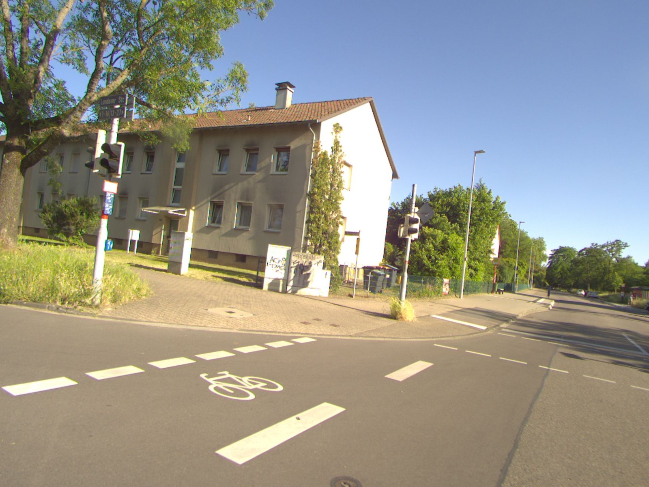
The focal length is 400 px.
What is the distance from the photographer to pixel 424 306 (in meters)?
15.5

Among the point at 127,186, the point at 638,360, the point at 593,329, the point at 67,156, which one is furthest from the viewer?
the point at 67,156

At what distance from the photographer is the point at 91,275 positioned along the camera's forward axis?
27.1 feet

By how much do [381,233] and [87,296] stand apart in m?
20.0

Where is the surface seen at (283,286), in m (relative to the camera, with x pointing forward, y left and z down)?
(13.47, 1.36, 1.39)

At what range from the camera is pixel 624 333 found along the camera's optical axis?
50.6ft

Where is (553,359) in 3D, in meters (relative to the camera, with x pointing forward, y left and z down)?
(8.19, -4.90, 2.39)

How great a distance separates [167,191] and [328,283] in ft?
46.3

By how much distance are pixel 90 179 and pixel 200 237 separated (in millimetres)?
11324

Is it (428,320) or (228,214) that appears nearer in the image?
(428,320)

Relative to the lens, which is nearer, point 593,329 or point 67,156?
point 593,329

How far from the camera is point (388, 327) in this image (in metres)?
9.64

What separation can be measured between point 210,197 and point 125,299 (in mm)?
14567

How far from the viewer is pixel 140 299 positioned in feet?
29.0

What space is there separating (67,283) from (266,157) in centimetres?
1413

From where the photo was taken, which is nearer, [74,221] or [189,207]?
[74,221]

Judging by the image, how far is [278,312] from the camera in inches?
376

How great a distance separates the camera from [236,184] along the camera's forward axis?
21393 mm

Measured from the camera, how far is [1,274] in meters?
7.54

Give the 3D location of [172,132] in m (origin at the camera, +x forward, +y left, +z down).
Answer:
(11.81, 4.29, -3.03)

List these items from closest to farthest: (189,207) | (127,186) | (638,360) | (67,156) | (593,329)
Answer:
(638,360), (593,329), (189,207), (127,186), (67,156)

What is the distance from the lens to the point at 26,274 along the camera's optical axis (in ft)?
25.2

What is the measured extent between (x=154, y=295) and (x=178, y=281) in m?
3.09
